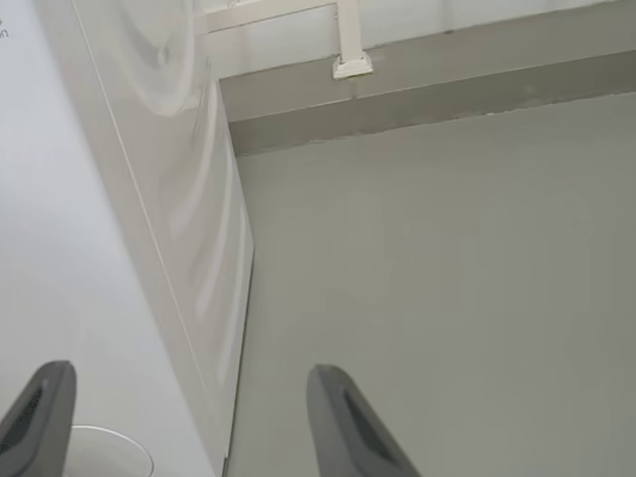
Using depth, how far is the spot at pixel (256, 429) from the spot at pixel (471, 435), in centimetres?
Roughly 20.1 centimetres.
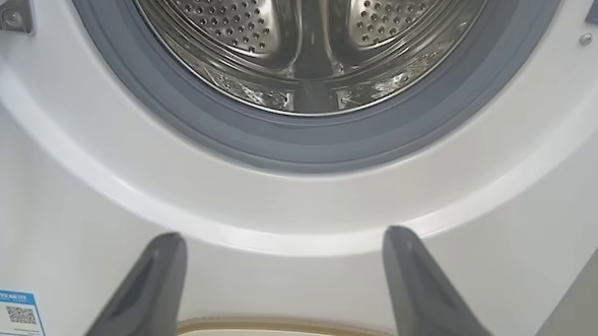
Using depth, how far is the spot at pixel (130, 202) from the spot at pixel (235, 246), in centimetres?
Roughly 9.4 centimetres.
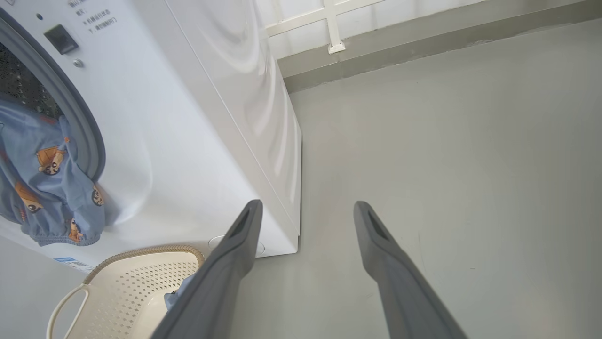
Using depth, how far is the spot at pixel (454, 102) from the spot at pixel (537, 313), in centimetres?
Roughly 52.4 centimetres.
